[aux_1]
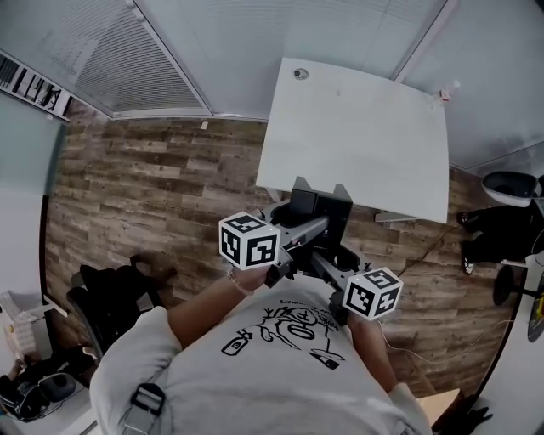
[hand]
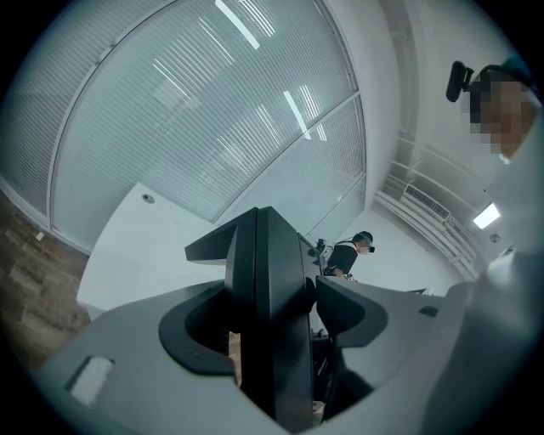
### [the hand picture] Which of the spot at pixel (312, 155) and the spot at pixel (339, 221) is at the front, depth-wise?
the spot at pixel (312, 155)

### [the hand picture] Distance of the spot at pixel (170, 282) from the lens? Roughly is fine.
331 millimetres

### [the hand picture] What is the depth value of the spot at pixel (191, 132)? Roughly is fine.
519 millimetres

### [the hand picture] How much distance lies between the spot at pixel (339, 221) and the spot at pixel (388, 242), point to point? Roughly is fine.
1372 millimetres

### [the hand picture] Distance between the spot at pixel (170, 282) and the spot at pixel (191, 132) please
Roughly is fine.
684 millimetres

